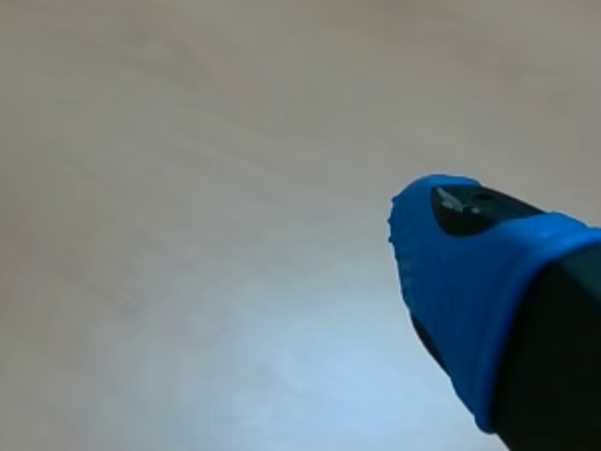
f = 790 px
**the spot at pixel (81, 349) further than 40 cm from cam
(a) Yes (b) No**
b

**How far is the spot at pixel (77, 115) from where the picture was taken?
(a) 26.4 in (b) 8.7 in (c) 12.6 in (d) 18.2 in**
c

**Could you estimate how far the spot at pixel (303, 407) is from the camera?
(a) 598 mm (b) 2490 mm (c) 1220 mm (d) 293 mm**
d

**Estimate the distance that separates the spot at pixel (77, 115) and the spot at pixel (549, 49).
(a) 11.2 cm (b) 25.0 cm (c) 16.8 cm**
b

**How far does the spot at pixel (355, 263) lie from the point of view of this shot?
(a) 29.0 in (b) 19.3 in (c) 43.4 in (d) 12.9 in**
d

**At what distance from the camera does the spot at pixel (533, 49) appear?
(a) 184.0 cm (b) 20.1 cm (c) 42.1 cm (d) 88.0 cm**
c

